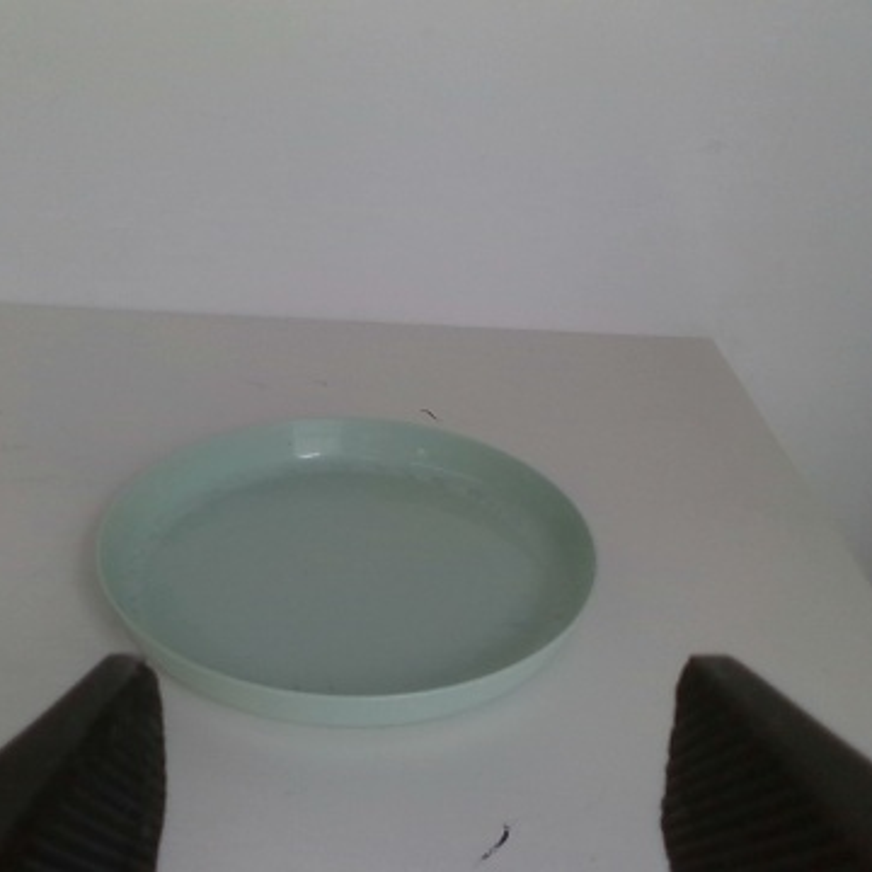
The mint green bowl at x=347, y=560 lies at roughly 428 mm from the camera.
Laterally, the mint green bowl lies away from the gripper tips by 15 mm to the left.
